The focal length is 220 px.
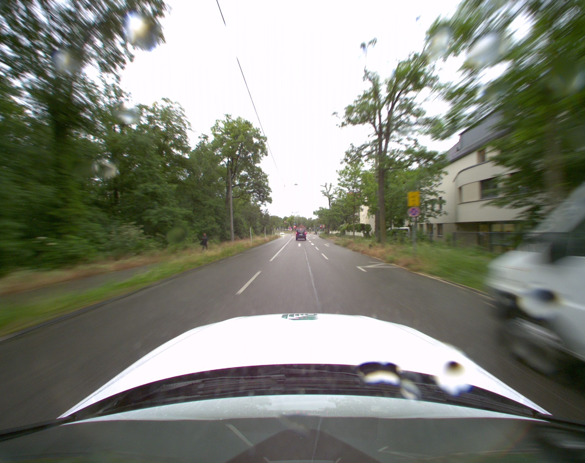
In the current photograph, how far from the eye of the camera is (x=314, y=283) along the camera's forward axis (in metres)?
6.47

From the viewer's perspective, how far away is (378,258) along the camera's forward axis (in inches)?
481

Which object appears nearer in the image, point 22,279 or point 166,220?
point 22,279

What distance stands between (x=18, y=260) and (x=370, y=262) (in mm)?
14790

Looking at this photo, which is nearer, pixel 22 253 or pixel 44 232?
pixel 22 253

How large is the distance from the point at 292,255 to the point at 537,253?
12138mm

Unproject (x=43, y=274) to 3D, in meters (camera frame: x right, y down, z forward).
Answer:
(-9.77, 1.68, 8.45)

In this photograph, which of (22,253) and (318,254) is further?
(318,254)

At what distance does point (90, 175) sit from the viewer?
17.2 meters

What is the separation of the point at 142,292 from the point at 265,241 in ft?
83.4

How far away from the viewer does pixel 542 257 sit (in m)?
2.16

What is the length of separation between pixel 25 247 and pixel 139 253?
700 centimetres

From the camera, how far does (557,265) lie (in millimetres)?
2167

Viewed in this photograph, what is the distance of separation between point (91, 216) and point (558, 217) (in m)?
23.0

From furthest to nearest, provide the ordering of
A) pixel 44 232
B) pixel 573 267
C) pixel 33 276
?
pixel 44 232 > pixel 33 276 > pixel 573 267

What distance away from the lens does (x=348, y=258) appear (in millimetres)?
12813

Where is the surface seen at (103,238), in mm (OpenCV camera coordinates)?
(-14547, 643, 16508)

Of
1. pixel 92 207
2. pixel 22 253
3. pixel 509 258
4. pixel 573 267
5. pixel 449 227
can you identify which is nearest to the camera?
pixel 573 267

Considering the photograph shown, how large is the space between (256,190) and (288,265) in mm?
29135

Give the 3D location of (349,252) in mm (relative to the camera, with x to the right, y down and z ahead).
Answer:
(3885, 1646, 16117)

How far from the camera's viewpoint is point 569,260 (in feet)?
6.76

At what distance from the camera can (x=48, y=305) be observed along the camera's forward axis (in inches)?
194

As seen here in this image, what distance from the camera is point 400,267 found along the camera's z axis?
932 centimetres
